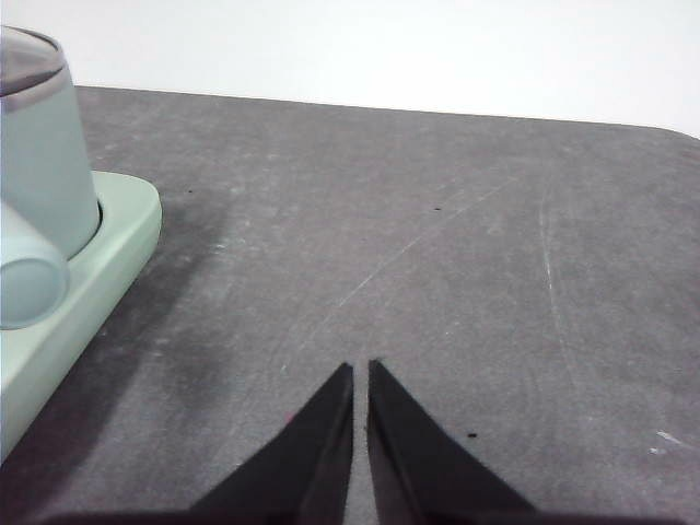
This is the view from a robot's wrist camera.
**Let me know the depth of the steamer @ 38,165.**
228 mm.

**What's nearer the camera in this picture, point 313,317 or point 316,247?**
Point 313,317.

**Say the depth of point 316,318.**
314 mm.

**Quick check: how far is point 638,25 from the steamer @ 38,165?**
661 mm.

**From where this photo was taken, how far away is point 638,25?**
602 mm.

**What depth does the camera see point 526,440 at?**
249 mm.

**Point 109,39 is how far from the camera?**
652 mm.

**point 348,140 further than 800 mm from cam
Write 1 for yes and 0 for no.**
0

